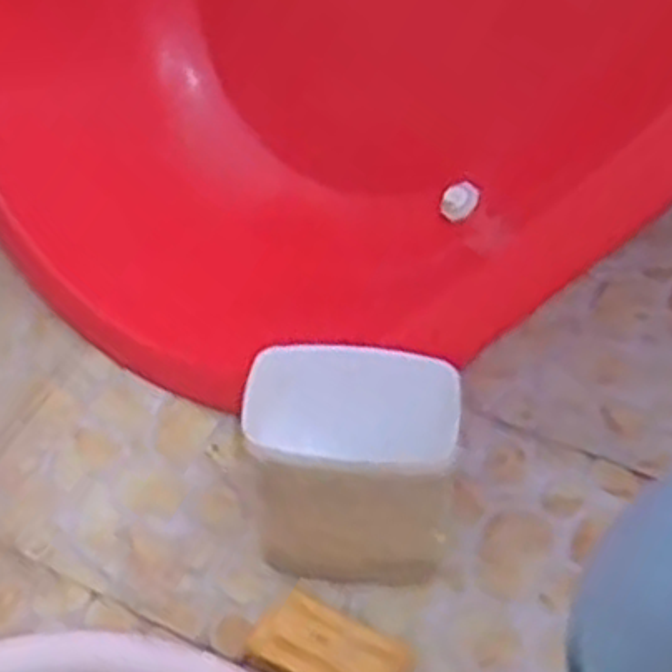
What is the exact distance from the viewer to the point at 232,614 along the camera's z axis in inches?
32.82

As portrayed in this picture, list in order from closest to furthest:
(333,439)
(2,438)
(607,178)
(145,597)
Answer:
1. (333,439)
2. (145,597)
3. (2,438)
4. (607,178)

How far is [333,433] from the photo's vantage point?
2.488 ft

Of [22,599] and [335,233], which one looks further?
[335,233]

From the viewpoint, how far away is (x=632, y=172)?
120.8cm

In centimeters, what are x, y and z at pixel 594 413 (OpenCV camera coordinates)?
(22.2, 6.6, 94.8)

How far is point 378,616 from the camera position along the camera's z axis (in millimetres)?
822

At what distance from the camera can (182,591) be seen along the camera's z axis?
84.1 centimetres

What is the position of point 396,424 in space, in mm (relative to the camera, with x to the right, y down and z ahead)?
(41, 61, 752)

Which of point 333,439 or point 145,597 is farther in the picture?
point 145,597

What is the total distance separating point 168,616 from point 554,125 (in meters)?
0.681

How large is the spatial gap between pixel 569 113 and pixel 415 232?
255 millimetres

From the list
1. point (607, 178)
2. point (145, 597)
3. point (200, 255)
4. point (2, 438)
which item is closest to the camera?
point (145, 597)

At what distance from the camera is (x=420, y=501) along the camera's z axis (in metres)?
0.769

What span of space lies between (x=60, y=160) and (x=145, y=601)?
40.8 centimetres

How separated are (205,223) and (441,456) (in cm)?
40.8

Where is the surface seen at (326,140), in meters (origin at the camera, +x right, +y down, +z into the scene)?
(-0.010, -0.217, 1.200)

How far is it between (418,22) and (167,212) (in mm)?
294

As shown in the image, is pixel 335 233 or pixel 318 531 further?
pixel 335 233

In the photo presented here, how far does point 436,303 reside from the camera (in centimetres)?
103.4

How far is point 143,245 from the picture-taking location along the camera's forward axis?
1.006 m

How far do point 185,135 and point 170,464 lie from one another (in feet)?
1.074

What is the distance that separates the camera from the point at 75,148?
991mm
